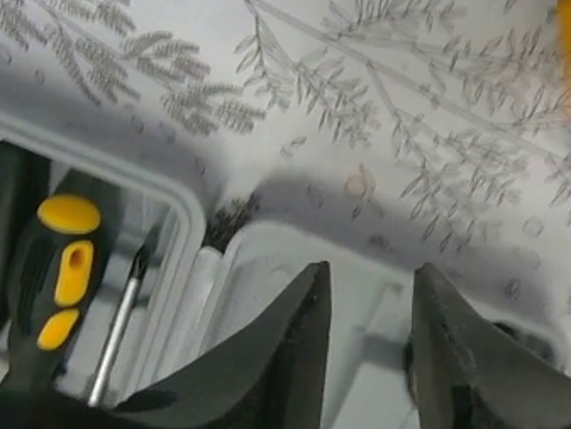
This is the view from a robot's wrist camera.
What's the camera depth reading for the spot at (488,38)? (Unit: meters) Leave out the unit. 0.199
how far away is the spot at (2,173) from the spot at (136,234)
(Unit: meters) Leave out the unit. 0.045
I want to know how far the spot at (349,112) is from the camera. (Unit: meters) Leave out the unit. 0.215
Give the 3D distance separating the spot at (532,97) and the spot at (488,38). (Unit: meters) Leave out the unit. 0.024
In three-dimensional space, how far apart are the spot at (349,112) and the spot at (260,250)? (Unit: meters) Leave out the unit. 0.053
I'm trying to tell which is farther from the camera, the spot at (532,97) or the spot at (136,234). spot at (136,234)
